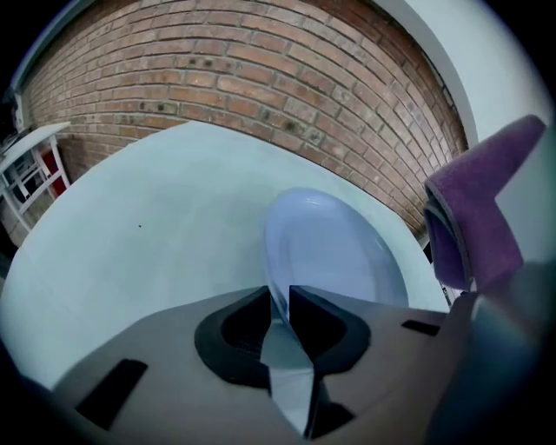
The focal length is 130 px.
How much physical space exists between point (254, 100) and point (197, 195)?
39.5 cm

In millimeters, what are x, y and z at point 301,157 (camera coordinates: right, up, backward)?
(89, 239, -460)

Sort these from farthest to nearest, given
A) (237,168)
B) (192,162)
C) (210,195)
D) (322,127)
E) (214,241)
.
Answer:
(322,127) > (237,168) > (192,162) > (210,195) > (214,241)

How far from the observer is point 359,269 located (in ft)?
0.539

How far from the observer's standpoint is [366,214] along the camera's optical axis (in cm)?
37.5

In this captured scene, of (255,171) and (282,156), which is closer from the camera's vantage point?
(255,171)

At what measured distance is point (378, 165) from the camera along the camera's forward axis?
476mm

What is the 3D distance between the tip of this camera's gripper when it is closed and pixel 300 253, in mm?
46

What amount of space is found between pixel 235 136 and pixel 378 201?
0.716 meters

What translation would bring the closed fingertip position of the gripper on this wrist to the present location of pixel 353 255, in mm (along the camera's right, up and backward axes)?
(101, 3, -62)

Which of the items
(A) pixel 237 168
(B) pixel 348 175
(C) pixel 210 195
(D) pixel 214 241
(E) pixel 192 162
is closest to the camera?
(D) pixel 214 241

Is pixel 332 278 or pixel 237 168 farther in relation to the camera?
pixel 237 168

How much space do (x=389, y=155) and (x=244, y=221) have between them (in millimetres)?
663

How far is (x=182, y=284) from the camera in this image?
9.3 cm

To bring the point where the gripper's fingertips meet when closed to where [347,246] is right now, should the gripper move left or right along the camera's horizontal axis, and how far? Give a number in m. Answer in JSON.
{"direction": "right", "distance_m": 0.094}

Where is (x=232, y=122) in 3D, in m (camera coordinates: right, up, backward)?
(-0.157, 0.342, -0.375)

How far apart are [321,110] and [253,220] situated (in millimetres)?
448

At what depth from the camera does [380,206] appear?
0.541 metres

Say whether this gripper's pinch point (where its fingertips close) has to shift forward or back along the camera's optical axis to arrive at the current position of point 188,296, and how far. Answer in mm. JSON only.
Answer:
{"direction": "back", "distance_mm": 21}

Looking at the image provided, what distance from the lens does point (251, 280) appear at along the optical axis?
0.406 ft

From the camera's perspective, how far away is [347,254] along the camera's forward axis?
17.1 centimetres

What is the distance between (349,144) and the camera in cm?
42.7

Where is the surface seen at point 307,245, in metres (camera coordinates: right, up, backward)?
(0.035, -0.030, -0.156)

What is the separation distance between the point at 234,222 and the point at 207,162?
149mm

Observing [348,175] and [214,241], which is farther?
[348,175]

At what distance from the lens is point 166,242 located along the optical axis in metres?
0.108
